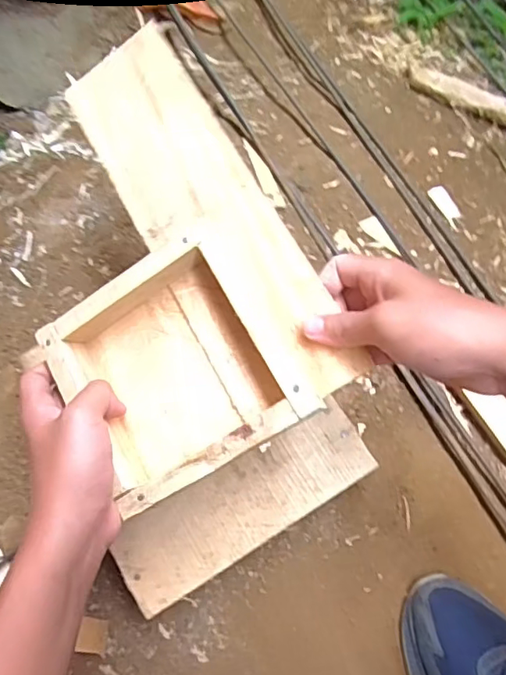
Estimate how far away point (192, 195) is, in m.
0.395
